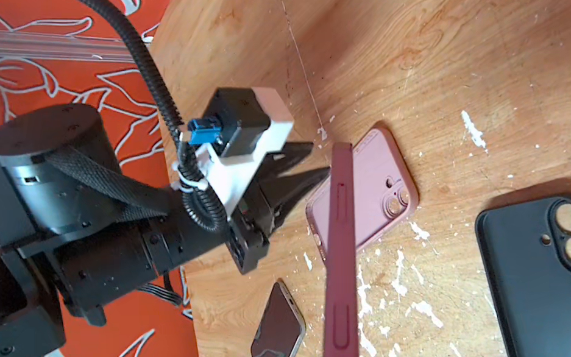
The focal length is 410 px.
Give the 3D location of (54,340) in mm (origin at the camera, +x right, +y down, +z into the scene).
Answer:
(-141, 94, 282)

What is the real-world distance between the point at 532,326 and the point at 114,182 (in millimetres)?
271

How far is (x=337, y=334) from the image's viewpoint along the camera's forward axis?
8.6 cm

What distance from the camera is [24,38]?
869mm

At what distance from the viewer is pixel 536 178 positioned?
230 mm

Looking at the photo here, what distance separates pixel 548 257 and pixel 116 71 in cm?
94.0

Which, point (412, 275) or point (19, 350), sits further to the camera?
point (412, 275)

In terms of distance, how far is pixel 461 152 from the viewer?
0.901ft

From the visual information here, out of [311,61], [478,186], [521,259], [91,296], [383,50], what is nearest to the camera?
[521,259]

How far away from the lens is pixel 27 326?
270mm

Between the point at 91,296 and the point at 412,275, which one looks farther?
the point at 412,275

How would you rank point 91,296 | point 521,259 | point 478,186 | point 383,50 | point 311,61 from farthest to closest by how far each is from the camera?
point 311,61 > point 383,50 > point 91,296 > point 478,186 > point 521,259

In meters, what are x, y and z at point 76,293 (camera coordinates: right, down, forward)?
(-0.131, 0.068, 0.288)

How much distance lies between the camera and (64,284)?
287mm

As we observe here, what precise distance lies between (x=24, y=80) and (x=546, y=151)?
942 mm

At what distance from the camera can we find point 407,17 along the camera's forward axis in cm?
30.2

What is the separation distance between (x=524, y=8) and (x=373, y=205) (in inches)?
7.51

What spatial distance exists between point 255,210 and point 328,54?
172 millimetres

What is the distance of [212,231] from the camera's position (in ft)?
1.008

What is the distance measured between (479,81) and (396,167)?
9.7cm

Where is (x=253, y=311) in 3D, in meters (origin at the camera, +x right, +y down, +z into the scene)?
(-0.041, 0.179, 0.613)

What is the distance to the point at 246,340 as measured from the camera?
2.121 ft

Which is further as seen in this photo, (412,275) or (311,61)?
(311,61)
